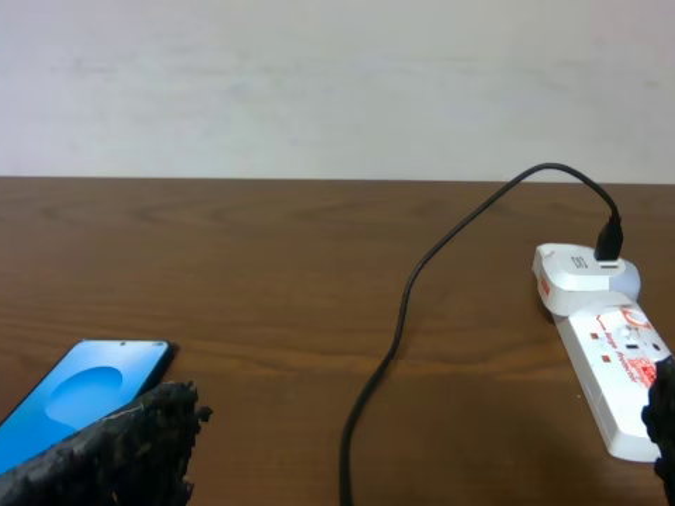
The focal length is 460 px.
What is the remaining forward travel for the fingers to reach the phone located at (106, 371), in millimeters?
Roughly 175mm
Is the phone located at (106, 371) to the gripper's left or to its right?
Left
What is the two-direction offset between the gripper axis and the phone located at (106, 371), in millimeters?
208mm left and 134mm down
